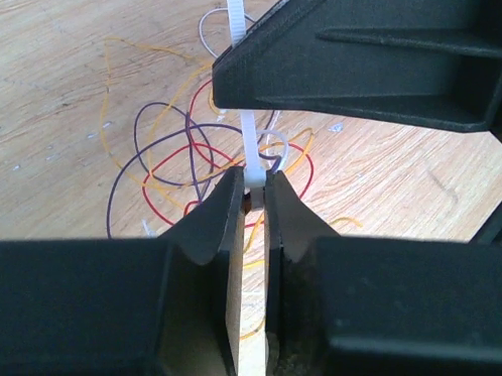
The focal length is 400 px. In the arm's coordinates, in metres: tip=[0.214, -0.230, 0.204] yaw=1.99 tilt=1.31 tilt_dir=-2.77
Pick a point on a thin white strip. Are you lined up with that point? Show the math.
Thin white strip: pixel (255, 173)
Where the gripper would land if it went straight down: (238, 182)
Offset right in the image ~ 0.003 m
Offset up in the image ~ -0.003 m
Image right, in the arm's axes = (cos(yaw), sin(yaw)) = (cos(1.99), sin(1.99)) = (-0.407, 0.913)
Image up, in the arm's axes = (-sin(yaw), cos(yaw)) = (-0.913, -0.407)
Move = offset right * image right + offset up * image up = 0.003 * (-0.407, 0.913) + (-0.003) * (-0.913, -0.407) = (0.002, 0.004) m
New position = tip + move = (0.214, -0.230) + (0.002, 0.004) = (0.216, -0.226) m
Distance to move = sqrt(0.002**2 + 0.004**2) = 0.004 m
Lined up (within 0.02 m)? 0.004 < 0.02, so yes
